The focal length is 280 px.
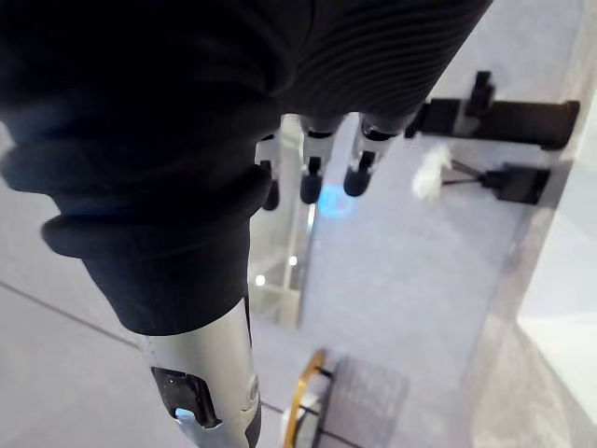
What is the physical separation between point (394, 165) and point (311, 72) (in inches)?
17.19

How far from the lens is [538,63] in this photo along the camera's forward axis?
1.211 feet

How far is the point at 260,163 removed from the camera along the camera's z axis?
0.522 ft

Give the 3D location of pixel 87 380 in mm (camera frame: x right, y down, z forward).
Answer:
(-563, 400, 768)

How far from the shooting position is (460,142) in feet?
1.379

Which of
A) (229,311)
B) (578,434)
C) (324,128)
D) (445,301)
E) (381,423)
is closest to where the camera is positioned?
(229,311)

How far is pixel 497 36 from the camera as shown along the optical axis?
38.6cm

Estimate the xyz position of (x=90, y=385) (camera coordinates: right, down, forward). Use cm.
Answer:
(-55.4, 41.2, 76.6)

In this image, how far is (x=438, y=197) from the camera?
0.451 metres

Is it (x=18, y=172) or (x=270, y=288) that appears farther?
(x=270, y=288)

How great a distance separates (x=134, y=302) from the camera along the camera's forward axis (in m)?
0.061

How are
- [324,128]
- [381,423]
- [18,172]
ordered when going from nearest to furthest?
[18,172] < [324,128] < [381,423]

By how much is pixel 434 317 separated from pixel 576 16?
1.528 feet

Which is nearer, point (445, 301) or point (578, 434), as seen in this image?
point (578, 434)

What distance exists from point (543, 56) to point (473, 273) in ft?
1.029

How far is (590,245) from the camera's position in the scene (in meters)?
0.281

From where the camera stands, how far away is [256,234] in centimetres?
61.4

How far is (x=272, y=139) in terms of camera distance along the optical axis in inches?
6.24

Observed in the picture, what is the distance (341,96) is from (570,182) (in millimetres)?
344

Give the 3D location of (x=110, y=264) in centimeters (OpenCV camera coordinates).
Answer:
(-3.6, 0.6, 5.6)

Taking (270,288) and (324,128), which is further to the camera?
(270,288)

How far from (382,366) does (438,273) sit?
0.213 m
